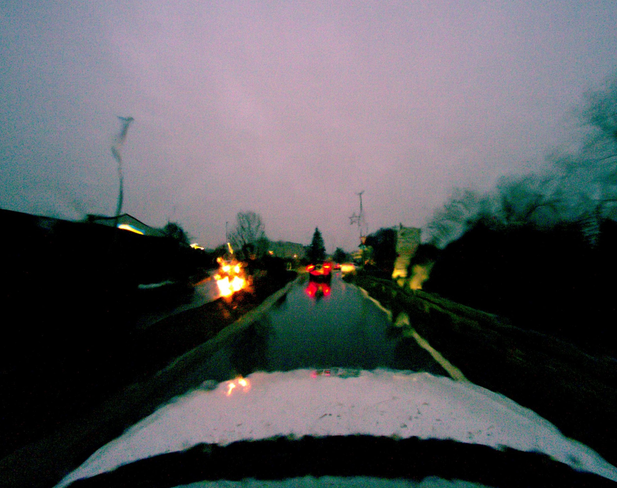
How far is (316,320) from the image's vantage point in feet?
24.7

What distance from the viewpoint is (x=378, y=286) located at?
1598cm

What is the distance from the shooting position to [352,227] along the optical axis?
2760cm

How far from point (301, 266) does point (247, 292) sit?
25.6 meters

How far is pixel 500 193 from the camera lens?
516 inches

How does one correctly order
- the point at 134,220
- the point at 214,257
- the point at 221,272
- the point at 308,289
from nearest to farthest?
1. the point at 308,289
2. the point at 221,272
3. the point at 134,220
4. the point at 214,257

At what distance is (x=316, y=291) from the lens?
24.3 m

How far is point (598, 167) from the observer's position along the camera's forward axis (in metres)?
6.87

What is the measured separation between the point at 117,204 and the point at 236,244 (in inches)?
255

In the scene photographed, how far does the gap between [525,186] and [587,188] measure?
1.73m

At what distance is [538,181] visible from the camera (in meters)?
7.69

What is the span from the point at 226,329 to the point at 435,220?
523 inches

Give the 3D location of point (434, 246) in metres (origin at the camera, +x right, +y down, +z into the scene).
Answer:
(4.93, 0.10, 10.92)

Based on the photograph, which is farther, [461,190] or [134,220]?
[134,220]

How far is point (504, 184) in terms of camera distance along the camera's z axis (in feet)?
44.1

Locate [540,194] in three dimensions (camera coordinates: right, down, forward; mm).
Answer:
(7838, -1659, 9238)

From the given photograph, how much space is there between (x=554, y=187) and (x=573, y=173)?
2.72 feet

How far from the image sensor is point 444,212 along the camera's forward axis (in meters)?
14.5

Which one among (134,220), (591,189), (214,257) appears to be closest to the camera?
(591,189)

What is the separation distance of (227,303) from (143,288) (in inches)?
221

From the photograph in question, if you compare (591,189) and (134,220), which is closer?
(591,189)

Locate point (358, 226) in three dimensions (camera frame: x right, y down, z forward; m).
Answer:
(4.82, -1.62, 27.58)

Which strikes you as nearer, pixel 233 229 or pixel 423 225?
pixel 233 229
